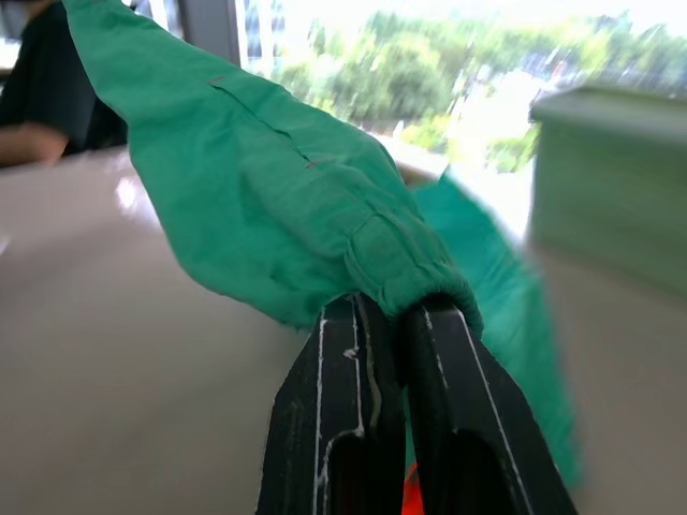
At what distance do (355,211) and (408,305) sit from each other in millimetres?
34

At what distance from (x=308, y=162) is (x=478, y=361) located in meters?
0.088

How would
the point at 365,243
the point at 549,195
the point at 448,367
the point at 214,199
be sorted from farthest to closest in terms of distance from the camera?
the point at 549,195 > the point at 214,199 > the point at 365,243 > the point at 448,367

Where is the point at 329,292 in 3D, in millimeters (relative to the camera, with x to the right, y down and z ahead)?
(-5, 9, 113)

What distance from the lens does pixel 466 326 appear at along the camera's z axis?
72 millimetres

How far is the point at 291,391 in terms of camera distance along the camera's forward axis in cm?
6.5

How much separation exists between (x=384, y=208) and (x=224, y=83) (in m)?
0.106

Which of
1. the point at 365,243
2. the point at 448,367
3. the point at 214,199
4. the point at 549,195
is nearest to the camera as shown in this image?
the point at 448,367

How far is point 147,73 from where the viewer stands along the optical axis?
0.180 m

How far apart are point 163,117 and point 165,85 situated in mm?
16

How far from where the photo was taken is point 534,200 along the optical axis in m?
0.452

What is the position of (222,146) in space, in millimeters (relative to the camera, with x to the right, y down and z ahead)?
(-48, -43, 160)

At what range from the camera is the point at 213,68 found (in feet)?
0.582

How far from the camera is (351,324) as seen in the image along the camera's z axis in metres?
0.072

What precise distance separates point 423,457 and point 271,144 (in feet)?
0.385

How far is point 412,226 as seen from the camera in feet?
0.313

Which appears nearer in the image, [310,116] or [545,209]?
[310,116]

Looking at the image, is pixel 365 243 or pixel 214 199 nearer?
pixel 365 243

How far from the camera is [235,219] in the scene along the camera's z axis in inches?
5.82

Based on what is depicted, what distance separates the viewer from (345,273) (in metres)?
0.105

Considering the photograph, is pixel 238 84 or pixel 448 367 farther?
pixel 238 84

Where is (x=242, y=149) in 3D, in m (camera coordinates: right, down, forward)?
(-0.039, -0.040, 0.153)
